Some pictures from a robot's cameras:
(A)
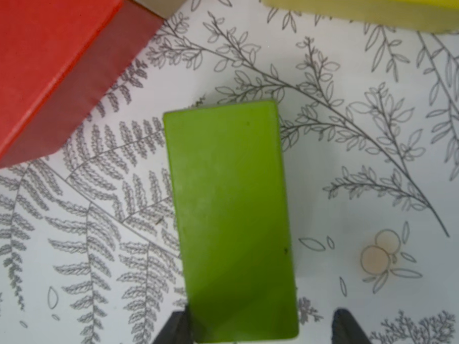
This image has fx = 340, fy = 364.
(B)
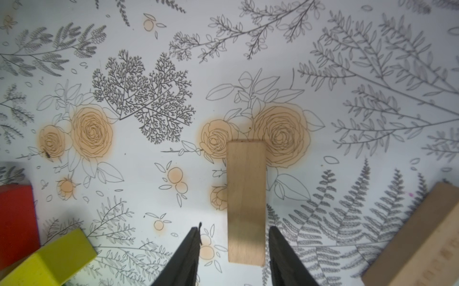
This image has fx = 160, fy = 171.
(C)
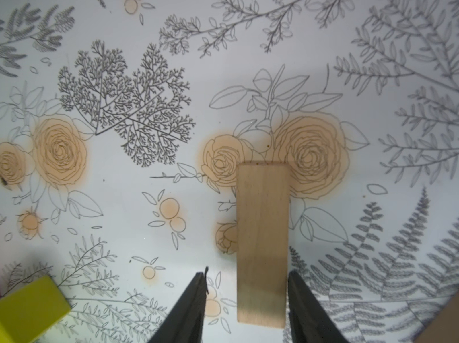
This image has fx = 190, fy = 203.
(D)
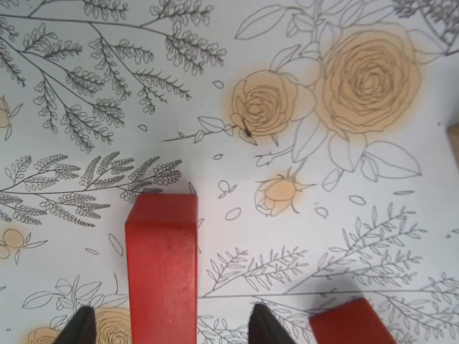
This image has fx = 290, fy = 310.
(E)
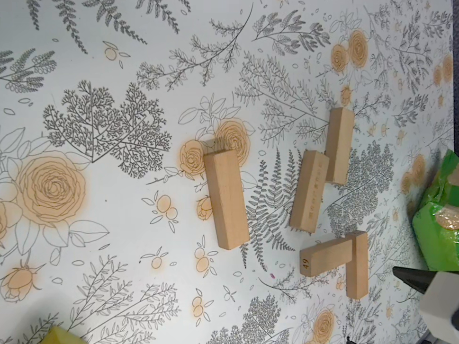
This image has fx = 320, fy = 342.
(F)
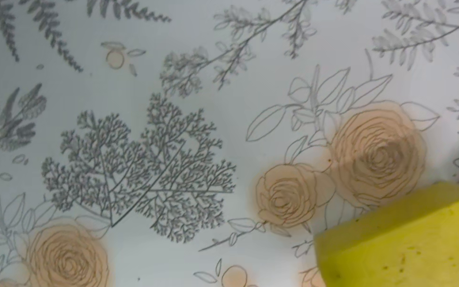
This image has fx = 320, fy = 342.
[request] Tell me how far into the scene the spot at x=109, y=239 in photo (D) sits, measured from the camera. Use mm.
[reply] 142 mm
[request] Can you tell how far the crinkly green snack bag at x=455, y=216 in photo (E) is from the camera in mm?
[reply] 448 mm
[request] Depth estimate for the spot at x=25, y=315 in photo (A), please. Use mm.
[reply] 142 mm
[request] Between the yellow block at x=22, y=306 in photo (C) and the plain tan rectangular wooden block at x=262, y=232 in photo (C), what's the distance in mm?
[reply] 154 mm
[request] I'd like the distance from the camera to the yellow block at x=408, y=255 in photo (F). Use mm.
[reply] 98 mm
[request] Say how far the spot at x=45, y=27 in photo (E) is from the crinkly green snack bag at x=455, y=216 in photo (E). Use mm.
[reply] 501 mm
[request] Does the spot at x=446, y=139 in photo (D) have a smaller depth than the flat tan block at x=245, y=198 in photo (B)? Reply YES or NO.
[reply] NO
